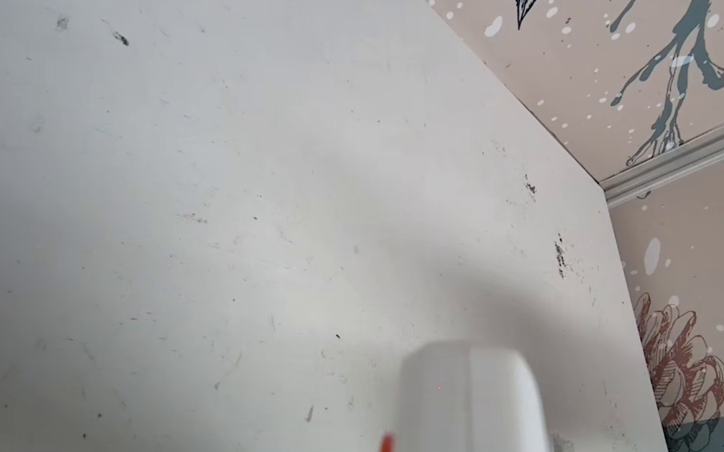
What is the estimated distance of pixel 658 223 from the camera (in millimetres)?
822

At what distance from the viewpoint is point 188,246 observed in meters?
0.243

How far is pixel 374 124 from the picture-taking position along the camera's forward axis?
1.278 ft

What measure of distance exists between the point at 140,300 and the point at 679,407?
820 mm

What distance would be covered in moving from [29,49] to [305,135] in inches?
5.49

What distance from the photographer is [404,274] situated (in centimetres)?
35.0

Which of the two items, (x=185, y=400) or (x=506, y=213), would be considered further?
(x=506, y=213)

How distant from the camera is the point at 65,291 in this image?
203mm

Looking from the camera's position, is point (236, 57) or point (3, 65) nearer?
point (3, 65)

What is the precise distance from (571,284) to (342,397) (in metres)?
0.421

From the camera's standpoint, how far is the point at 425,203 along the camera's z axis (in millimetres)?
402

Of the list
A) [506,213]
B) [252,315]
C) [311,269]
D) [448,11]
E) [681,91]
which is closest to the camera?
[252,315]

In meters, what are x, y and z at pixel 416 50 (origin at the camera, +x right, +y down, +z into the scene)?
(0.058, -0.158, 0.489)

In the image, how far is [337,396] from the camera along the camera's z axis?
0.269 metres

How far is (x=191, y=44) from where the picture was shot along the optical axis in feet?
0.958

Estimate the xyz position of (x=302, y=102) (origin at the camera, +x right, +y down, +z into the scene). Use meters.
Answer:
(-0.036, -0.074, 0.340)

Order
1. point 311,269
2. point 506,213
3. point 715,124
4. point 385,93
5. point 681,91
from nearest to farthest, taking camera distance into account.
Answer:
point 311,269 < point 385,93 < point 506,213 < point 681,91 < point 715,124

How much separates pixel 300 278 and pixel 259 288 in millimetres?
28

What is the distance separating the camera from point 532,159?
632 mm

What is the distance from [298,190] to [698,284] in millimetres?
754

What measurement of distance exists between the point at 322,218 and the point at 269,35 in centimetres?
11.9

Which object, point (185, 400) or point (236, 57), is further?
point (236, 57)

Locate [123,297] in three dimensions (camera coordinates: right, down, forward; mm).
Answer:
(-94, 29, 216)
